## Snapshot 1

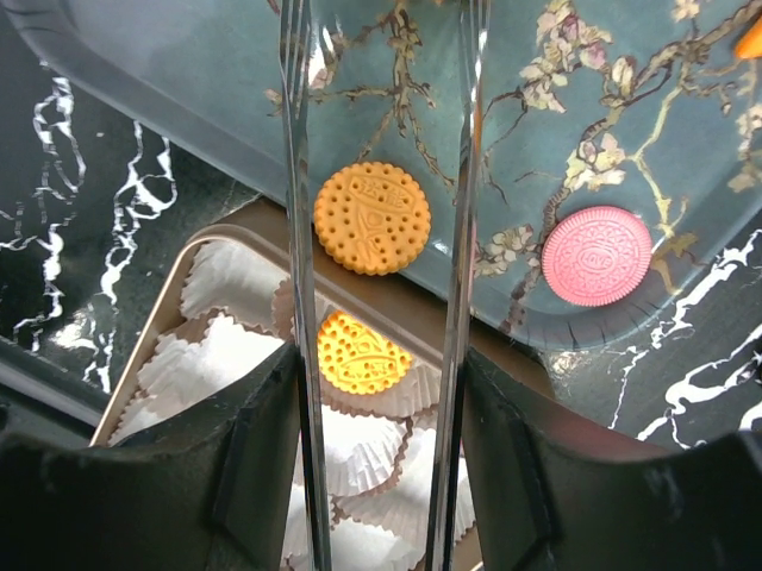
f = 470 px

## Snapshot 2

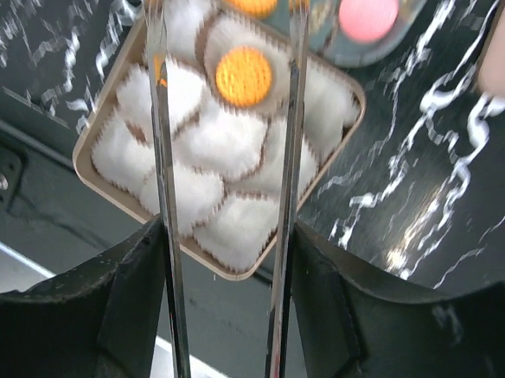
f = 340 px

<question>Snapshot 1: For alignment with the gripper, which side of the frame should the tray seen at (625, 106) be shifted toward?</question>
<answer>left</answer>
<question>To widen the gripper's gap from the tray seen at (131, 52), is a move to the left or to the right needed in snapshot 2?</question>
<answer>right</answer>
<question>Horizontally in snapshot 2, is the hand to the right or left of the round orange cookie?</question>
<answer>left</answer>
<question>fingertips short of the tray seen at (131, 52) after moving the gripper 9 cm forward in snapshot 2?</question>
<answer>yes</answer>
